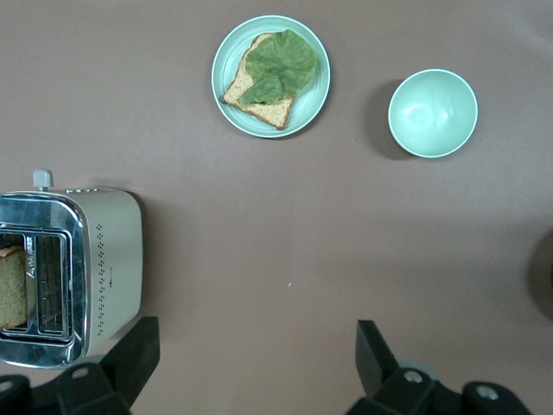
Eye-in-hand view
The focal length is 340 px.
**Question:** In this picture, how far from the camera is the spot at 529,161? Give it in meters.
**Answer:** 0.563 metres.

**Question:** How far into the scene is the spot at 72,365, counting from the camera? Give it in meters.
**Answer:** 0.466 metres.

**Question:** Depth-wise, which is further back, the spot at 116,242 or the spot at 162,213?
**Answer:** The spot at 162,213.

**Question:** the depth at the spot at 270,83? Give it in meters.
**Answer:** 0.544 metres.

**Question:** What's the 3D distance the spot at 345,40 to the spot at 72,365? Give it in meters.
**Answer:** 0.655 metres.

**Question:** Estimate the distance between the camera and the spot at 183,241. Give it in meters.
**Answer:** 0.619 metres.

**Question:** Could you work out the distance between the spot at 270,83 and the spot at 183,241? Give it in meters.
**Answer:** 0.319 metres.

